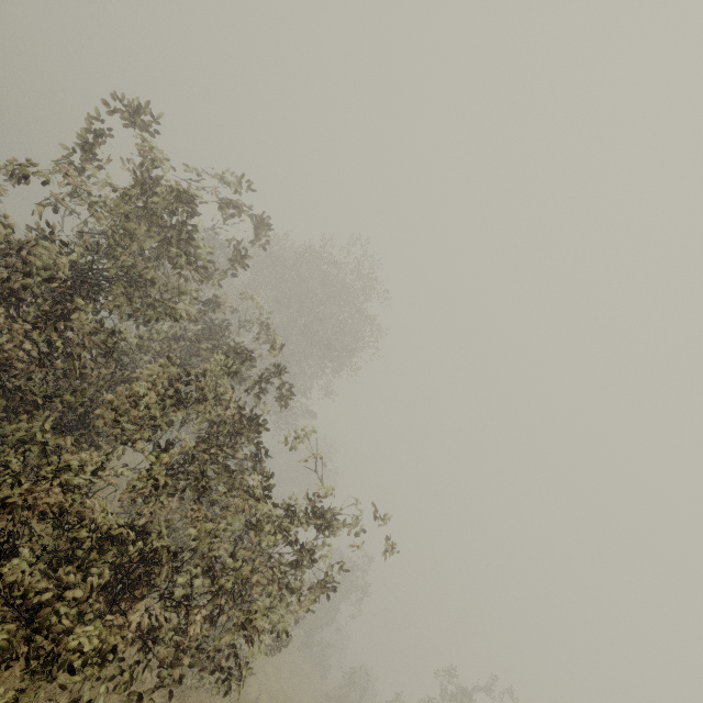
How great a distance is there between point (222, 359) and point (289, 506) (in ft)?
8.65

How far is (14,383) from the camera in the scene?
6.24 m

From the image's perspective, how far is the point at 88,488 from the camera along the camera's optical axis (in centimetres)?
545

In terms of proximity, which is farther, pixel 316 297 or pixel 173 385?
pixel 316 297

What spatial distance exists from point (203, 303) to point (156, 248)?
6.70ft

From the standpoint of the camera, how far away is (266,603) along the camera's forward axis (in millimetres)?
4680

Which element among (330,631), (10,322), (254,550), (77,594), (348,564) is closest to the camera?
(77,594)

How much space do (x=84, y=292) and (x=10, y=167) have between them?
9.92 ft

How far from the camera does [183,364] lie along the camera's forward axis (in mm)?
9188

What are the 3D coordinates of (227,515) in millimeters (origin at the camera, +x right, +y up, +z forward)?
(-1722, -2288, 4898)

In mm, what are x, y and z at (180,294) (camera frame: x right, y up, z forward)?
(-3519, 1166, 7242)

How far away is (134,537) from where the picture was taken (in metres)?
5.20

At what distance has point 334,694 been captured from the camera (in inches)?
837

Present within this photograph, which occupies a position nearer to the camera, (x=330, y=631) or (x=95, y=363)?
(x=95, y=363)

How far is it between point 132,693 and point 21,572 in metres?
2.18

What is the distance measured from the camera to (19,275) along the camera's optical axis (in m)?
5.34

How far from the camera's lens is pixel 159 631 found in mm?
4641

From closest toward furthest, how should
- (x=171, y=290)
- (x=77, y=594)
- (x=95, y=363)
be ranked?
(x=77, y=594) < (x=171, y=290) < (x=95, y=363)

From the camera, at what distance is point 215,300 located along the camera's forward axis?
885 centimetres

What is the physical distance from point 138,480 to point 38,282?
13.6 feet

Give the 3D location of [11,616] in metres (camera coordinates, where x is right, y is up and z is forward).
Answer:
(-3.93, -3.06, 4.06)
